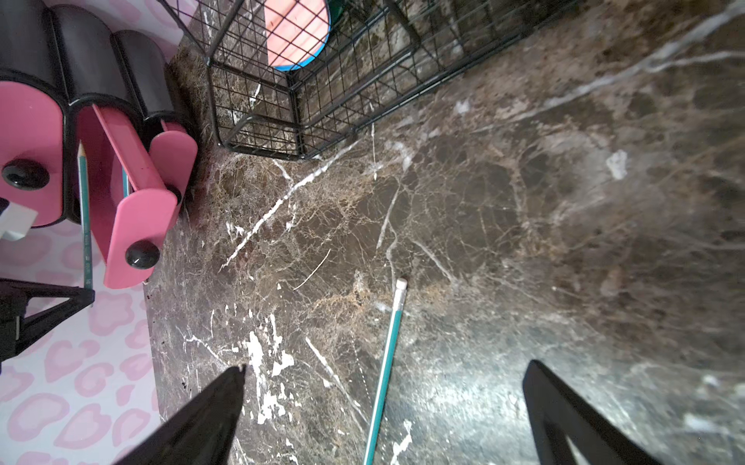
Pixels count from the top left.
Forward distance along the approach axis, fingertips to the teal pencil seen at column 387, row 354 in meters? Roughly is fine. Answer: 0.07
For this frame, decide whether the end effector is aligned with the teal pencil seen at column 387, row 354 to within 0.04 m. Reply YES or NO. Answer: NO
